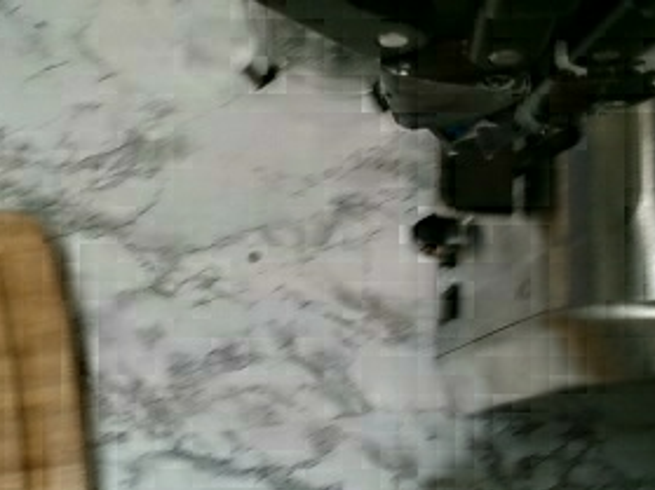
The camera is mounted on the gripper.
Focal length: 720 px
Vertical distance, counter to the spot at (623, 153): 17.9cm
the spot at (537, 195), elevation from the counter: 15.3cm
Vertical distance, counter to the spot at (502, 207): 15.6cm
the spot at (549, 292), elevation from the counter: 15.7cm
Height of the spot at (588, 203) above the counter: 17.1cm
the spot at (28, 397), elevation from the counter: 1.7cm
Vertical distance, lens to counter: 36.9cm
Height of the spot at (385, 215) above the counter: 0.0cm
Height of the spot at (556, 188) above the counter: 16.2cm
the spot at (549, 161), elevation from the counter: 16.1cm
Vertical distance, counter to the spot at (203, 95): 0.0cm
